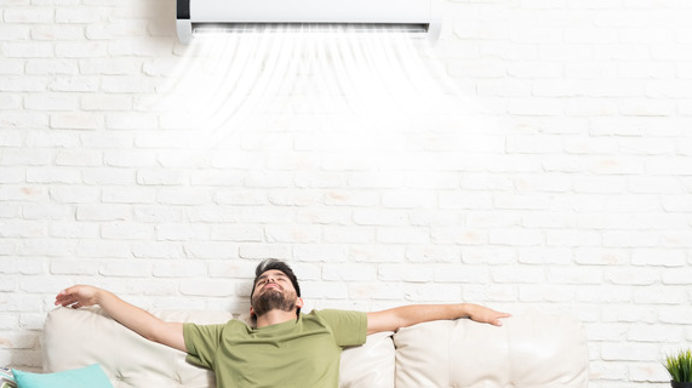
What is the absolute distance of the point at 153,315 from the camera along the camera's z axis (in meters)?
2.77

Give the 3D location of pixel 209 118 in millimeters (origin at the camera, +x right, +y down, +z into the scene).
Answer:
(-544, -301, 3082)

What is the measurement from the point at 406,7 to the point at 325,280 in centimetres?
108

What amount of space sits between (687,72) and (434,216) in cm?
115

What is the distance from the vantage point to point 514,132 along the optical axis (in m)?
3.09

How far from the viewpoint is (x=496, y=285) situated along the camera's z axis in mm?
3038

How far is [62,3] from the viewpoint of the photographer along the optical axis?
311cm

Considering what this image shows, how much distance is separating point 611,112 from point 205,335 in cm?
178

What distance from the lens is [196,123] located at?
10.1ft

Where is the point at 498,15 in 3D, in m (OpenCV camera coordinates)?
(0.61, -0.71, 3.13)

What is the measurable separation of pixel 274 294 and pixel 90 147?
99 centimetres

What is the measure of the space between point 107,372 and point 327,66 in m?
1.42

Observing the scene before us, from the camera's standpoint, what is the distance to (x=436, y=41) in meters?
3.12

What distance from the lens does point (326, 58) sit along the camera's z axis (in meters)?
3.10

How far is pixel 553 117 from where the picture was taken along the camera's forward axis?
3090 mm

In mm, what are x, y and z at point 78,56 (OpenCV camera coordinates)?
(-1074, -552, 3098)

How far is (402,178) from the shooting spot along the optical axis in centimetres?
307

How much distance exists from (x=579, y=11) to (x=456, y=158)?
77 centimetres
